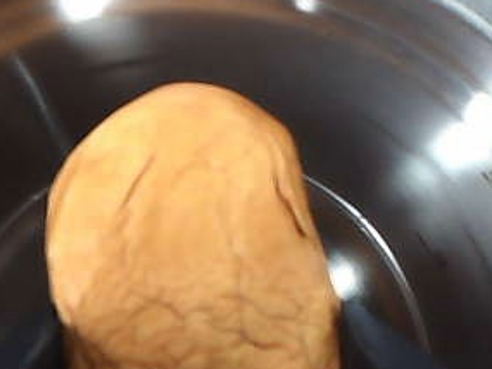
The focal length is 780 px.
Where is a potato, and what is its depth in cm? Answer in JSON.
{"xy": [194, 297], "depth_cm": 11.4}
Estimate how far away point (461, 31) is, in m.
0.135
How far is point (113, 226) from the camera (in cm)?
11.7
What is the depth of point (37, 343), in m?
0.106
